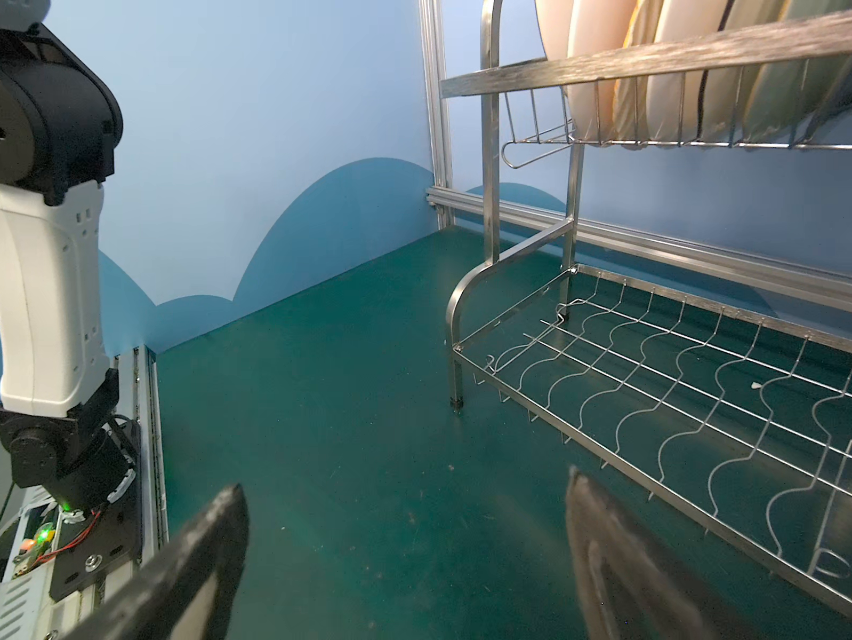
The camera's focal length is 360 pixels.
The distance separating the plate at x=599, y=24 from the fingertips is 25 cm.
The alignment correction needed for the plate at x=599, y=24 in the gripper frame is 12 cm to the right and 12 cm up.
